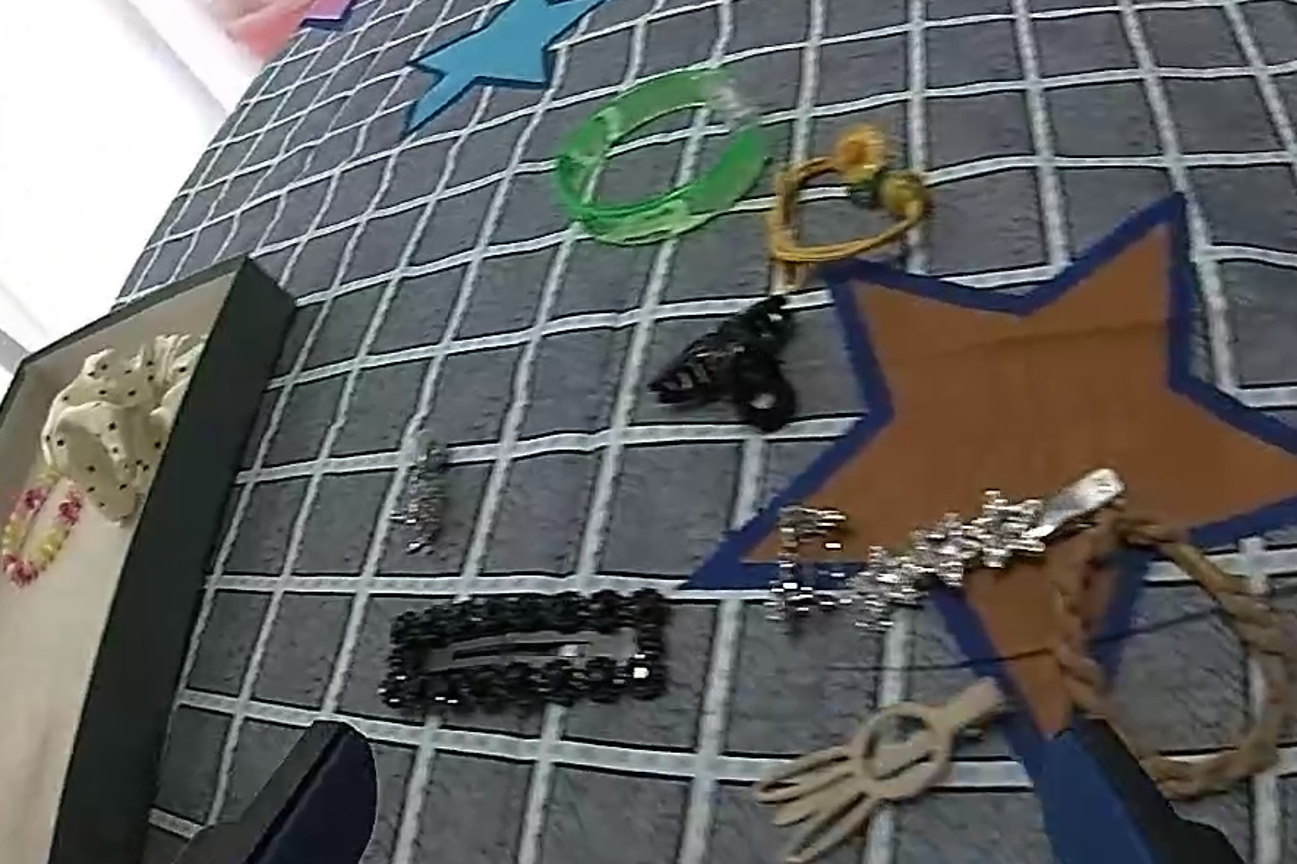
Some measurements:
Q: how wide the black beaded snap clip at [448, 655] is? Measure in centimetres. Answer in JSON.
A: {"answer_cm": 2.9}
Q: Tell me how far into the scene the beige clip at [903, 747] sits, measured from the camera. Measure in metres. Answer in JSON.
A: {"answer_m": 0.174}
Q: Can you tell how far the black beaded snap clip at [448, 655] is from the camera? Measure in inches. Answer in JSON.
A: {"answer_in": 9.0}
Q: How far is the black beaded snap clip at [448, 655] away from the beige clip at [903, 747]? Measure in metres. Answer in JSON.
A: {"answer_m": 0.120}
